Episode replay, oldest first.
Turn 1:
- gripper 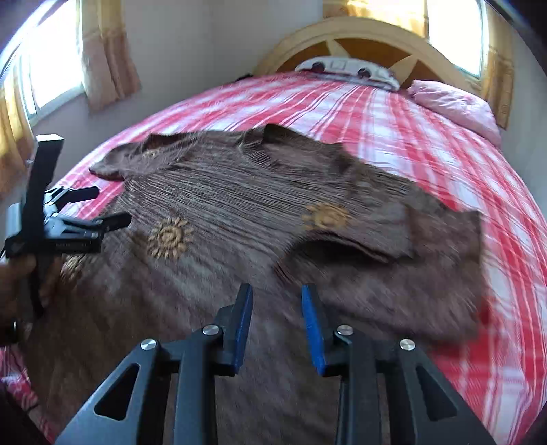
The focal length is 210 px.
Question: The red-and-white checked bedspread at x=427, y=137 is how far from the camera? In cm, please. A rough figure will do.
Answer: Roughly 38 cm

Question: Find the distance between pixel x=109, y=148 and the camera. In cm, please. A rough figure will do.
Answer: Roughly 42 cm

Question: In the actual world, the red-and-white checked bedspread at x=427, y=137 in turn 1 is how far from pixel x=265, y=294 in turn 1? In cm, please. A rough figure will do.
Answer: Roughly 54 cm

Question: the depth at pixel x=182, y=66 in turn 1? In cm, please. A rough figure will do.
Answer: Roughly 121 cm

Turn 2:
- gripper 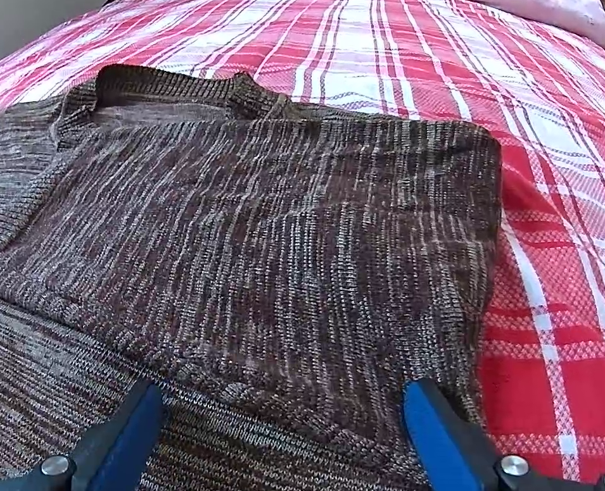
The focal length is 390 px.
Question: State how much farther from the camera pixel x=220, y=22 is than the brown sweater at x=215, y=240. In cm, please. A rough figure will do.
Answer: Roughly 35 cm

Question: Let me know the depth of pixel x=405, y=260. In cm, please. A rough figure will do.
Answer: Roughly 13 cm

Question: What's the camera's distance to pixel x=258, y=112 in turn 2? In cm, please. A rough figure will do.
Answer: Roughly 22 cm

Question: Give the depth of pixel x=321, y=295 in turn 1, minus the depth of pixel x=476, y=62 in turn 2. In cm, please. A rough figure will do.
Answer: -22 cm

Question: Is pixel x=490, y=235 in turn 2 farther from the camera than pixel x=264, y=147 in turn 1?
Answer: No

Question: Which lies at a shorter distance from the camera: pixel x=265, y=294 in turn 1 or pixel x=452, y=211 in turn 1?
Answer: Pixel x=265, y=294 in turn 1

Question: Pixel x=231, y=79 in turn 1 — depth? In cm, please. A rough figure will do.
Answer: Roughly 154 cm

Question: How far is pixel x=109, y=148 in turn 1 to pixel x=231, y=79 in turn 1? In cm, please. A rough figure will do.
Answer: Roughly 165 cm

